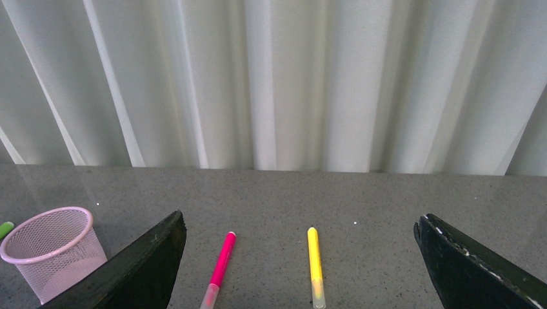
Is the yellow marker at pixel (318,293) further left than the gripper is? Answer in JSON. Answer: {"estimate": false}
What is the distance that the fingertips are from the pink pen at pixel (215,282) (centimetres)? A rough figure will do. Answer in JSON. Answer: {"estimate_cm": 31}
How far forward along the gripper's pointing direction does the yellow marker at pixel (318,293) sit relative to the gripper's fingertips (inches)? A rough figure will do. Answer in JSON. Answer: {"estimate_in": 6}
